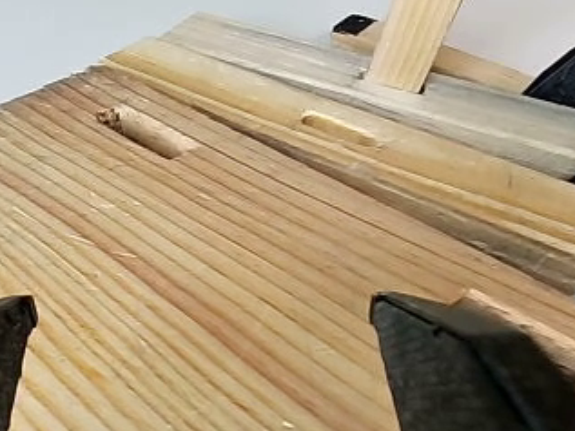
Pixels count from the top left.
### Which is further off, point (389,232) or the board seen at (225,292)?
Point (389,232)

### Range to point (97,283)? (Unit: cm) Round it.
Roughly 14cm

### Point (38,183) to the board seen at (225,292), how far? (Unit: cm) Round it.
Roughly 7cm

